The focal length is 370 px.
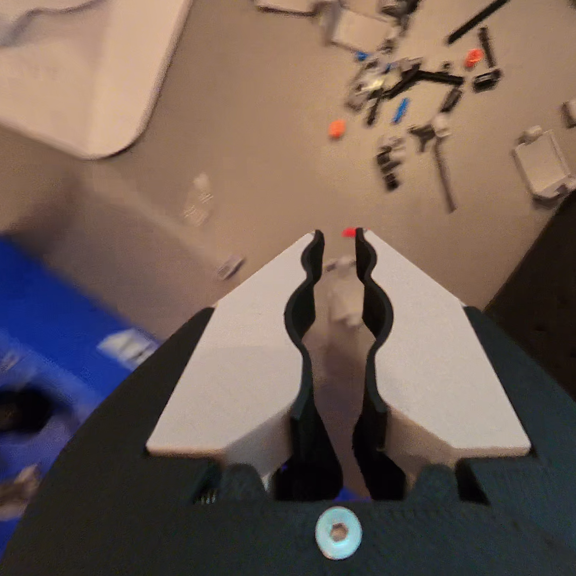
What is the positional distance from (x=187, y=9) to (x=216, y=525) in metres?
0.28

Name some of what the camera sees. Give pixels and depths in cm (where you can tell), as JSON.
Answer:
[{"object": "grey table", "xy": [262, 165], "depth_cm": 23.9}, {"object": "small red pin", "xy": [348, 232]}]

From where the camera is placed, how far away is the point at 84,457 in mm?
69

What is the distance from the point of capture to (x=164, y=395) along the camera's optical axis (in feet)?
0.25

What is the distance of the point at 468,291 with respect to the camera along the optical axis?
0.23m

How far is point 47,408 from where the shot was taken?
26.6 centimetres

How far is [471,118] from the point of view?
8.50 inches

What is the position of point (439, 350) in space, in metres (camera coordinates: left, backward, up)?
(-0.034, -0.078, -0.014)

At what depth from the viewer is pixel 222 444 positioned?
2.64 inches

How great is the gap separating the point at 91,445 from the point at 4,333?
119mm

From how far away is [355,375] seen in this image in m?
0.24

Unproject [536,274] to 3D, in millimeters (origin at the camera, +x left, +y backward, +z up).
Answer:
(-151, -205, 8)

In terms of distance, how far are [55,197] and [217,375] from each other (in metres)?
0.23

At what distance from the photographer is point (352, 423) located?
0.802ft

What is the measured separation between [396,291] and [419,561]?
6.2 cm
